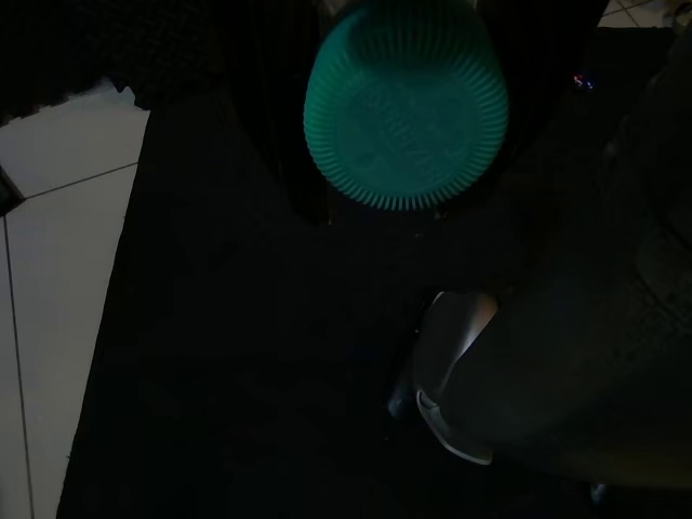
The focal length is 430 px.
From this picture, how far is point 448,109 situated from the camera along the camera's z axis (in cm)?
6.6

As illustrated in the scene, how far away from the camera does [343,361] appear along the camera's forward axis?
0.571m

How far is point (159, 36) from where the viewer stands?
682mm

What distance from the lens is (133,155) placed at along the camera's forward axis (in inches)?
28.55

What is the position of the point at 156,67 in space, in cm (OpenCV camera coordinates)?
(-32.1, -33.8, 71.9)

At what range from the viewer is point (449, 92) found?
6.5 centimetres

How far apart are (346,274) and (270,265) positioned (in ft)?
0.367

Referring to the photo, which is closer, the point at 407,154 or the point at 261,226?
the point at 407,154

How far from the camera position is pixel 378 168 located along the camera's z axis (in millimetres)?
72

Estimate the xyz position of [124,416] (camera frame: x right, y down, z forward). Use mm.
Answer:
(-293, 198, 563)

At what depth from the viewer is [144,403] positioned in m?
0.567

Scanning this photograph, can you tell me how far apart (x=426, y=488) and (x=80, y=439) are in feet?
1.465

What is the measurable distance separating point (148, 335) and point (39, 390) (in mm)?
158

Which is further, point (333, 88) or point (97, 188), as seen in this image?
point (97, 188)

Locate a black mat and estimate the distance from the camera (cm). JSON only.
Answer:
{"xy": [216, 380], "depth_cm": 57.2}

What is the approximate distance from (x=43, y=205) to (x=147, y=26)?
0.334 metres

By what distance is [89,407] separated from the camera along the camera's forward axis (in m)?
0.569
